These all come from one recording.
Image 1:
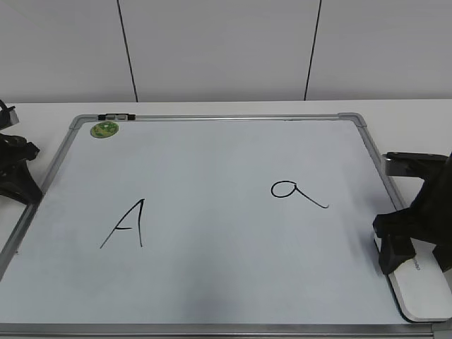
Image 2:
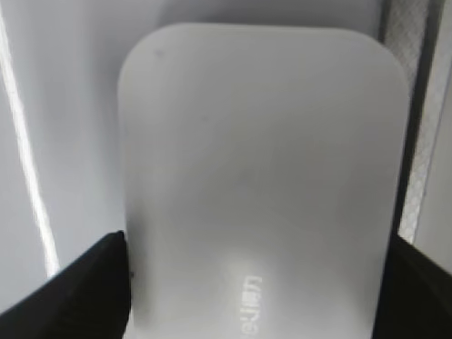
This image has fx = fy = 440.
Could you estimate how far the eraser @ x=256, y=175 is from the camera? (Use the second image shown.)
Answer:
94 millimetres
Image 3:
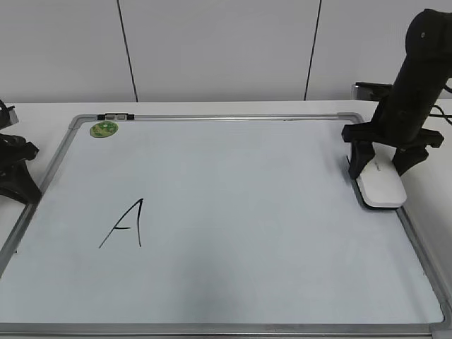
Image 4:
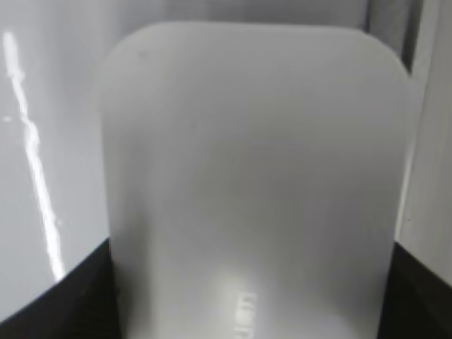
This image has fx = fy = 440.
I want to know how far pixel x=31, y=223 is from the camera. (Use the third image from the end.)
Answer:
158 millimetres
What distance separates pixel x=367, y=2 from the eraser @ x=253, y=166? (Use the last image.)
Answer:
62 millimetres
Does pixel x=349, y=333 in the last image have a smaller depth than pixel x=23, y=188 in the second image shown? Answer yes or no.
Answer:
yes
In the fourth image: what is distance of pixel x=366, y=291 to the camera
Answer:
99 millimetres
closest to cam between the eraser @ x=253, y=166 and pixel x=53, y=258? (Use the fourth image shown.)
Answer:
the eraser @ x=253, y=166
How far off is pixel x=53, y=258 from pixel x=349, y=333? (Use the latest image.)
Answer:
116 millimetres
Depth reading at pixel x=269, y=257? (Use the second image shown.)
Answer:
100 millimetres
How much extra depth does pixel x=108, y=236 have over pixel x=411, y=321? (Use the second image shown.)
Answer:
26 millimetres
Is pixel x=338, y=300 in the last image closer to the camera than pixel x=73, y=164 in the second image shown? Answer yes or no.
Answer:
yes
